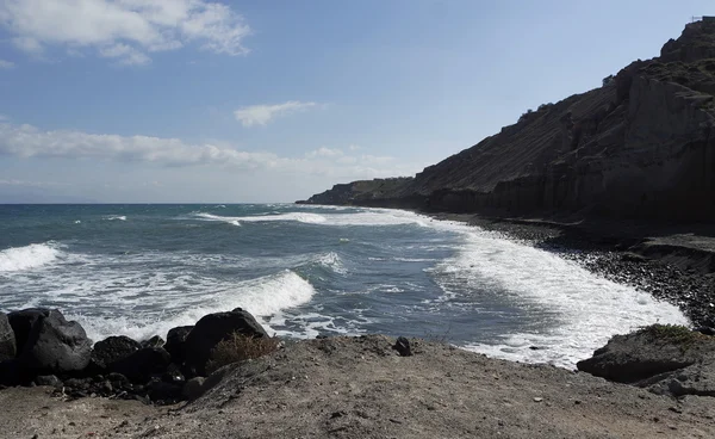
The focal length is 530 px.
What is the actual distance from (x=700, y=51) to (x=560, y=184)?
17.9 m

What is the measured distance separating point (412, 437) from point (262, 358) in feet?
12.3

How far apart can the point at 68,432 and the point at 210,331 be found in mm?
3670

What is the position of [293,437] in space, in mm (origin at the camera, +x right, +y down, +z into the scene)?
(-606, 2067, 5078)

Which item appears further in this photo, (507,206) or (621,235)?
(507,206)

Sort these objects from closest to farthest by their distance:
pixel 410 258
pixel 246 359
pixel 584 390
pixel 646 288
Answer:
pixel 584 390 < pixel 246 359 < pixel 646 288 < pixel 410 258

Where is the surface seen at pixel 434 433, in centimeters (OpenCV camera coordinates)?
(74, 206, 515)

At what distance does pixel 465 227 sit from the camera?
55.2 meters

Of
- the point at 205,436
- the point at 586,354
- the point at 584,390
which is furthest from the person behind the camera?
the point at 586,354

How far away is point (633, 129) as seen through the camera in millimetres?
36656

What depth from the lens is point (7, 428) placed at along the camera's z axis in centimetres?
747

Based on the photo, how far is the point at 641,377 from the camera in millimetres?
8445

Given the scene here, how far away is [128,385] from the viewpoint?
9945mm

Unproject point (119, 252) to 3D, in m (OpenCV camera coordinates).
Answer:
(-13.84, 1.91, 31.11)

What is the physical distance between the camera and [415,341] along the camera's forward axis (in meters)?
9.25

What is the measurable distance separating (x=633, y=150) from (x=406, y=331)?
2642 centimetres

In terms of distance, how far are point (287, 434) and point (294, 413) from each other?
0.65 m

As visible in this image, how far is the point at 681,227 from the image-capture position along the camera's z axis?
2691cm

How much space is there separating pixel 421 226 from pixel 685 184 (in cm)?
3054

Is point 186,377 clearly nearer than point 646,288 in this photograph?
Yes

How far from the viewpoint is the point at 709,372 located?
7398mm

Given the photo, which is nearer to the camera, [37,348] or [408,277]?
[37,348]

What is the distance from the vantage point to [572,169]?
4400cm
